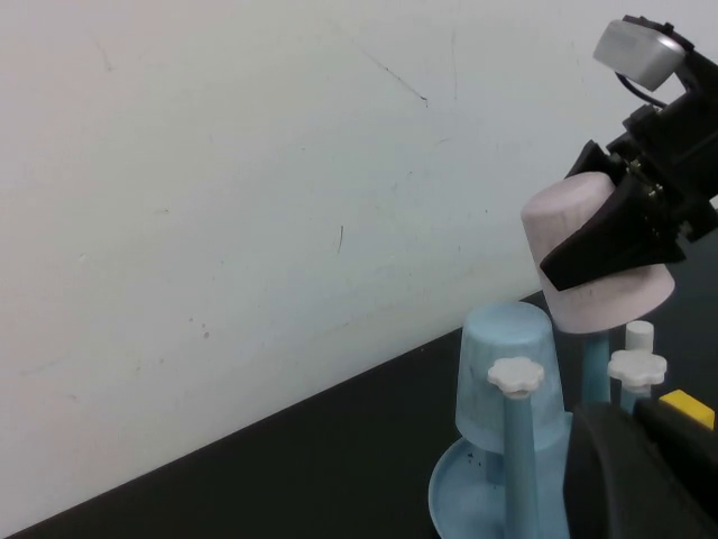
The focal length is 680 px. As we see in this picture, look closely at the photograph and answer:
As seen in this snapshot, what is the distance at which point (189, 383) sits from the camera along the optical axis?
627 mm

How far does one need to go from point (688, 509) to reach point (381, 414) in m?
0.611

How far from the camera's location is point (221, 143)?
0.571m

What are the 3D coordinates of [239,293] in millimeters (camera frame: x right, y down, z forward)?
(-112, 16, 628)

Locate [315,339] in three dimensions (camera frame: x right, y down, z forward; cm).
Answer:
(-4.7, 6.5, 69.7)

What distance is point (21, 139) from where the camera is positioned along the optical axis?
1.588ft

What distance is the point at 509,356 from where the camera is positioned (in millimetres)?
451

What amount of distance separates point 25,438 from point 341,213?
33.6cm

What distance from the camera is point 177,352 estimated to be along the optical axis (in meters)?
0.610

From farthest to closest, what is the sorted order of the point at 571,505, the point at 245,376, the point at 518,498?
the point at 245,376 → the point at 518,498 → the point at 571,505

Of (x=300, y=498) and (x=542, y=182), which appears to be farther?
(x=542, y=182)

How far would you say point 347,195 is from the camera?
664 mm

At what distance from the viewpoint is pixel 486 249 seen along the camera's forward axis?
0.807 metres

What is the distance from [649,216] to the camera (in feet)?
1.190

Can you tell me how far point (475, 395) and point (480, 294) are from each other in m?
0.361

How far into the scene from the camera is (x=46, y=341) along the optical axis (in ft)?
1.775

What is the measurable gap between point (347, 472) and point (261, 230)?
229mm

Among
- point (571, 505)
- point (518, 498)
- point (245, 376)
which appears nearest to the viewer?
point (571, 505)

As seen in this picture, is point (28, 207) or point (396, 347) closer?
point (28, 207)

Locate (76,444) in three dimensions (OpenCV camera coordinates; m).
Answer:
(-0.241, 0.142, 0.583)

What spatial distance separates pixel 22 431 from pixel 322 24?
16.46 inches

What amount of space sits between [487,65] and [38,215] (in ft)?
1.504

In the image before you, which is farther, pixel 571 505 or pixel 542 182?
pixel 542 182
